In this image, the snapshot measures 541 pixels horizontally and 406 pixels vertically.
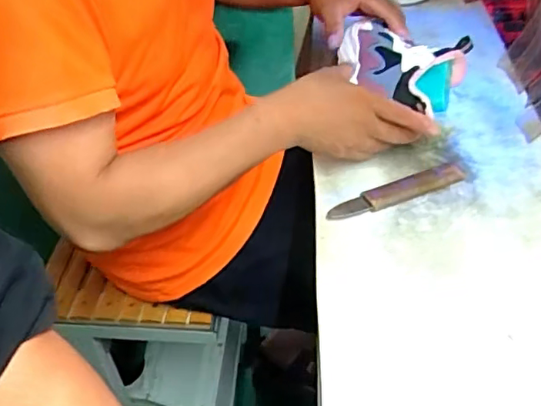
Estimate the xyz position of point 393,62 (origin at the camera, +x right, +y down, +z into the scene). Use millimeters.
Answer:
(142, -162, 652)

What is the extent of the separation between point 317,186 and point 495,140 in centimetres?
23.5

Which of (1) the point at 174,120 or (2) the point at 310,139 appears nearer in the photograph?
(2) the point at 310,139

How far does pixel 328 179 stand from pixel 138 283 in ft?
1.022

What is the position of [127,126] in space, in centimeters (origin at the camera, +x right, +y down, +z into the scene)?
(-16.3, -8.7, 63.9)

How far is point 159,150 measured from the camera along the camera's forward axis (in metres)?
0.550

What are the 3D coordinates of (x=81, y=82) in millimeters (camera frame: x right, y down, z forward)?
(-167, -107, 497)

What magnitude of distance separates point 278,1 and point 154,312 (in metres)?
0.485

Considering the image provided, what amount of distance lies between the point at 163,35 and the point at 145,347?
0.717 m

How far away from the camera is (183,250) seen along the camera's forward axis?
75.6 cm

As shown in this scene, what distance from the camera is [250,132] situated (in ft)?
1.849

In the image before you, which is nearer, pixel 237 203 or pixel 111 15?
pixel 111 15

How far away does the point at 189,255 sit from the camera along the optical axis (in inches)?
30.04

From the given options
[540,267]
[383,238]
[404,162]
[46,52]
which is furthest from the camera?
[404,162]

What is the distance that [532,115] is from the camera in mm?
717

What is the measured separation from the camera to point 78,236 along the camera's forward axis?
563 millimetres

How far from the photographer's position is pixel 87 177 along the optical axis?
0.533m

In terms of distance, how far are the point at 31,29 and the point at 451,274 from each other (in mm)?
420

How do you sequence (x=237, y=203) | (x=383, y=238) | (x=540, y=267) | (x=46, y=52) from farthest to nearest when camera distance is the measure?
(x=237, y=203), (x=383, y=238), (x=540, y=267), (x=46, y=52)

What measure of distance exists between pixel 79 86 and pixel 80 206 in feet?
0.380

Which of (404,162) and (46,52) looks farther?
(404,162)

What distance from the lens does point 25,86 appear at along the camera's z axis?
461 mm

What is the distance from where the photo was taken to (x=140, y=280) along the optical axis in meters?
0.776
